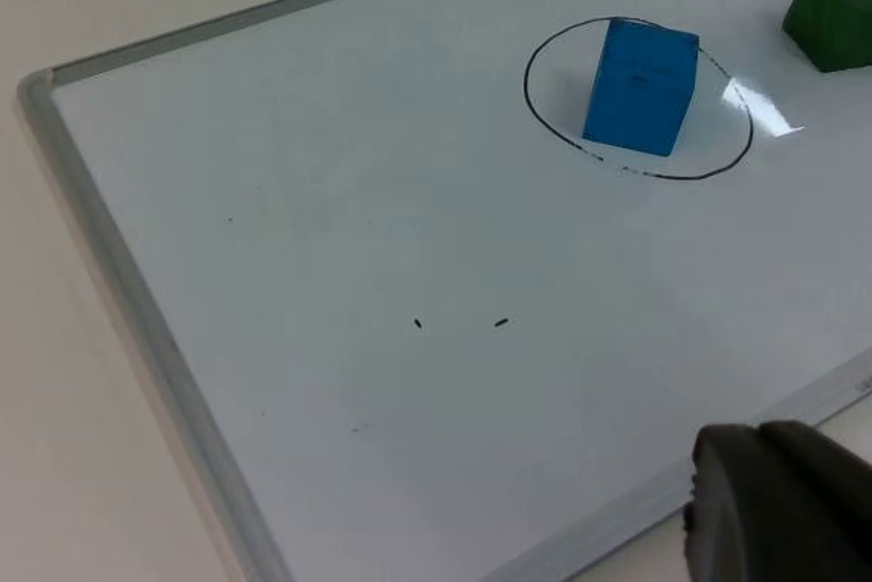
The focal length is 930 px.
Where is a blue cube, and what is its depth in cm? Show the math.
Location: (646, 71)
Edges: (630, 149), (657, 27)
Apparent size = √((657 − 630)² + (149 − 27)²) = 125 px
True size ≈ 6.8 cm
Distance from the camera = focal length × true size / apparent size = 930 × 6.8 / 125 = 50.6 cm
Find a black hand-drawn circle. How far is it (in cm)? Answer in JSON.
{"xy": [571, 142], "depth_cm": 53.7}
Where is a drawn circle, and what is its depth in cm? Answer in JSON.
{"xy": [713, 142], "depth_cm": 54.1}
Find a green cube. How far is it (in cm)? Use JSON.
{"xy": [830, 16], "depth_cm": 57.1}
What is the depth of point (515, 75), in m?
0.573
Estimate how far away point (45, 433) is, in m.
0.411
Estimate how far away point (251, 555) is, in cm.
37.8
